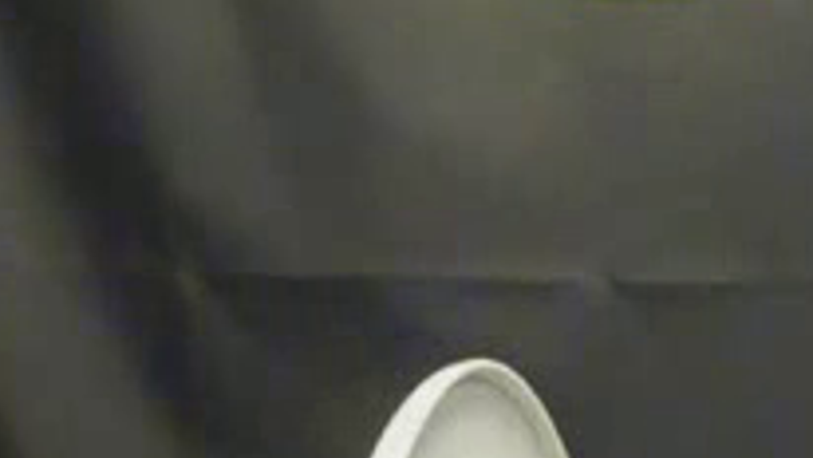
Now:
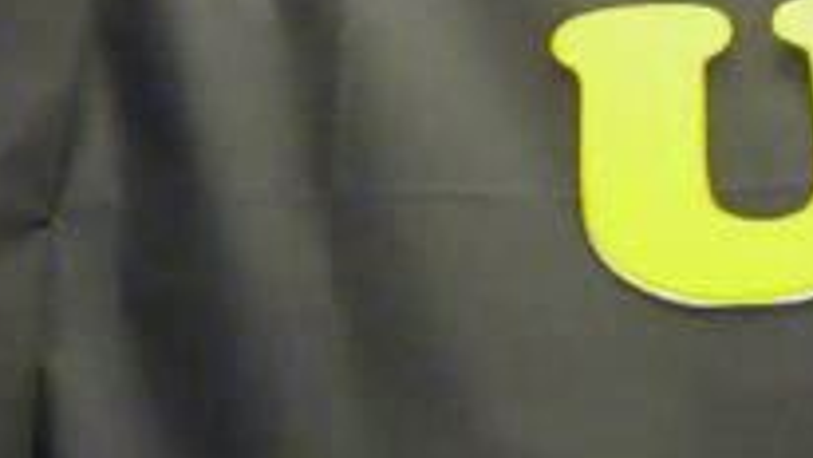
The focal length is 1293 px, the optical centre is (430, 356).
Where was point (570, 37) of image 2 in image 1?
out of view
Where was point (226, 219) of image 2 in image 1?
out of view
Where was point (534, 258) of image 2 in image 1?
out of view
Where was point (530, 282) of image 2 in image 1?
out of view
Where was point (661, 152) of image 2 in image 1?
out of view
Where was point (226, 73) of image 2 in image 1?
out of view
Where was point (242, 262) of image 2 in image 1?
out of view
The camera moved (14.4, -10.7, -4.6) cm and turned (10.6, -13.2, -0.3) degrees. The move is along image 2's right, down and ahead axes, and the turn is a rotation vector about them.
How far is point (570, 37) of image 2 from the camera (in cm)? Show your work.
In image 1: out of view, so can't triangulate
Depth by eye ~ 114.5 cm
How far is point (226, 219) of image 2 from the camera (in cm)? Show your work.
In image 1: out of view, so can't triangulate
Depth by eye ~ 114.9 cm
